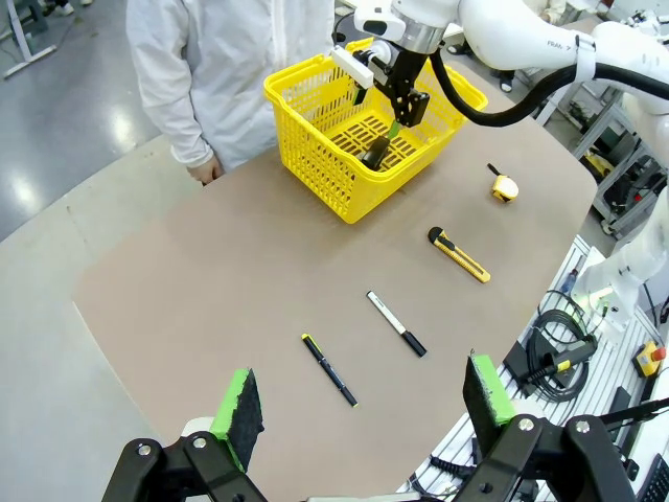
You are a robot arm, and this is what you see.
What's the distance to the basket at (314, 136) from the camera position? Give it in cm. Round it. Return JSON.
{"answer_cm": 52}
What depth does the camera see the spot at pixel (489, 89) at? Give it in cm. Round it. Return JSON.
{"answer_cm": 99}
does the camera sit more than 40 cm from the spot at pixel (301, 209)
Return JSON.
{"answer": true}
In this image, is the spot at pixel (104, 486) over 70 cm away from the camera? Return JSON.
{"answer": true}
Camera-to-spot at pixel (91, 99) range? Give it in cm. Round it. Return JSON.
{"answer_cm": 189}
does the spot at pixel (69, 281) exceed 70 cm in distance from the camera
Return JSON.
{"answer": true}
